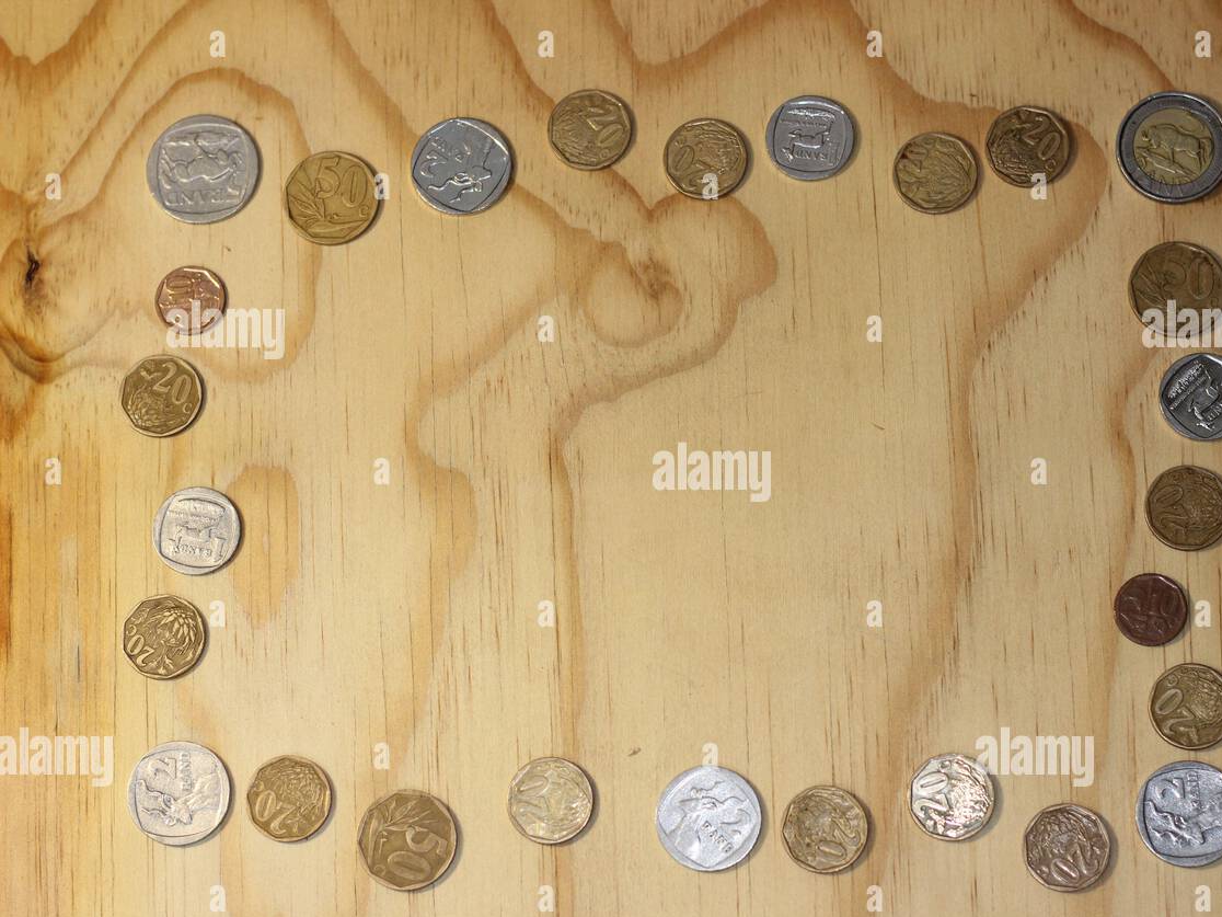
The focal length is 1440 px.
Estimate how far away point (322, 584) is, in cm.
32.3
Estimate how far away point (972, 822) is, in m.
0.316
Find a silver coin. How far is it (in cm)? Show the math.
Position in the image: (204, 169)
Edges: (148, 185), (256, 155)
Size in pixels = √((256 − 148)² + (185 − 155)²) = 112 px
Actual size ≈ 2.6 cm
Depth = focal length × actual size / size in pixels = 1440 × 2.6 / 112 = 33.4 cm
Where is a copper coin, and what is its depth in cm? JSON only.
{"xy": [1189, 507], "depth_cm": 31.6}
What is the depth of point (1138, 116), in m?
0.322
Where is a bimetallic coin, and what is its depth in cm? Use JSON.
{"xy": [1173, 147], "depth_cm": 32.2}
